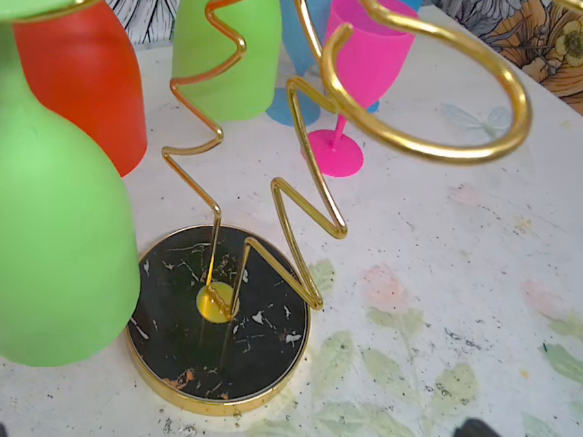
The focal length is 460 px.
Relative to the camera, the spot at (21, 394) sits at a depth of 32.4 cm.
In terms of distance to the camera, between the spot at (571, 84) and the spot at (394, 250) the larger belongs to the spot at (571, 84).
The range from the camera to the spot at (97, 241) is 17.5 cm.
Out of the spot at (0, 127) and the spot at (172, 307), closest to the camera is the spot at (0, 127).
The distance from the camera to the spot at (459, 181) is 57.4 cm.
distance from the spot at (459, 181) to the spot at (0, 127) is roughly 51.9 cm
